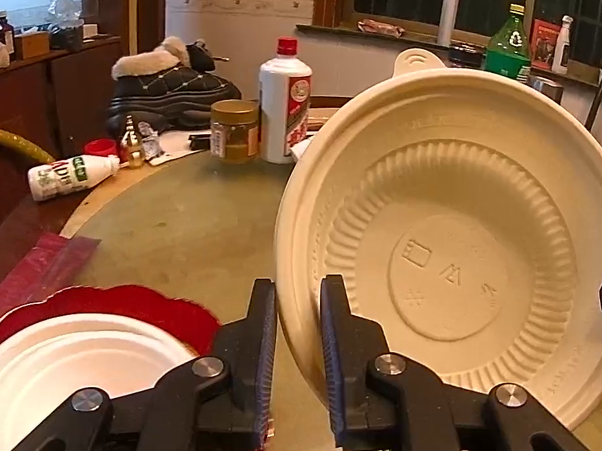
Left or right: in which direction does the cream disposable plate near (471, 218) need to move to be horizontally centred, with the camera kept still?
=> Left
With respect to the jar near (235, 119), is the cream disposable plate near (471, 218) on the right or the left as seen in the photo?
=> Right
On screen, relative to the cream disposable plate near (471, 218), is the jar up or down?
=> Up
